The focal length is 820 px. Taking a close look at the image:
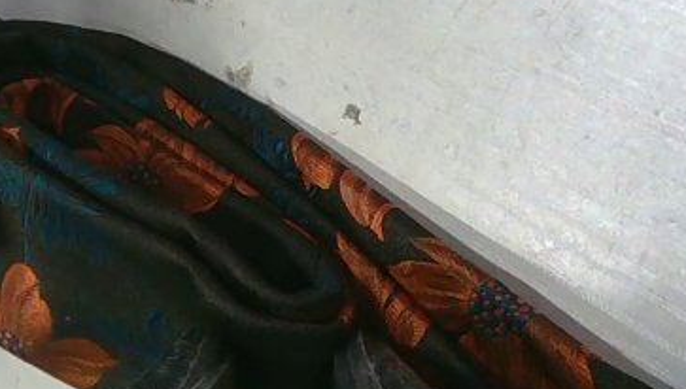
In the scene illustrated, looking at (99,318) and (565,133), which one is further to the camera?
(99,318)

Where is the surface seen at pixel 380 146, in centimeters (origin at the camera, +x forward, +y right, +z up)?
(15.2, 0.7, 0.9)

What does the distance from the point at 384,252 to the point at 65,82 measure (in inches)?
3.30

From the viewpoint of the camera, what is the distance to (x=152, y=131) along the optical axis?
0.169m

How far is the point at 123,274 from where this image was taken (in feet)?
0.471

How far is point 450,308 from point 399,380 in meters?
0.025

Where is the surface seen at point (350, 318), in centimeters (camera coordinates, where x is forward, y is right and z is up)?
(13.9, 0.1, -2.1)

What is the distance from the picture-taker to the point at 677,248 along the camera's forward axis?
11.7cm

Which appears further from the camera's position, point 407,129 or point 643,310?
point 407,129

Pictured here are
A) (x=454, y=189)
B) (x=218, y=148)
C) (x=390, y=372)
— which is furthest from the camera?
(x=218, y=148)

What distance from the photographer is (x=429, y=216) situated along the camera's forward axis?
145 mm

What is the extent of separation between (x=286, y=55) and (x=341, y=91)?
1.7 cm

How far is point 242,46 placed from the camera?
176mm

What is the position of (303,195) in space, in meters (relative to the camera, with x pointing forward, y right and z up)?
(0.156, -0.008, 0.000)

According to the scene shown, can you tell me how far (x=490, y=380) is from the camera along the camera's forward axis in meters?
0.128

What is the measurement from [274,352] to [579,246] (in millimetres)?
50

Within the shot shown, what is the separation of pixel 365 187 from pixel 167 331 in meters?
0.044

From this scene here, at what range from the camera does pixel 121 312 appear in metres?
0.147

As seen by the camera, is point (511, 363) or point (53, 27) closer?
point (511, 363)

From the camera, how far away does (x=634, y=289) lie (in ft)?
0.396

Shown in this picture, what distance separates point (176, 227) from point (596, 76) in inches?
2.91

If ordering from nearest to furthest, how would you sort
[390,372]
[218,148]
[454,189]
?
[390,372]
[454,189]
[218,148]

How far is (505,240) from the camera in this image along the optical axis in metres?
0.135
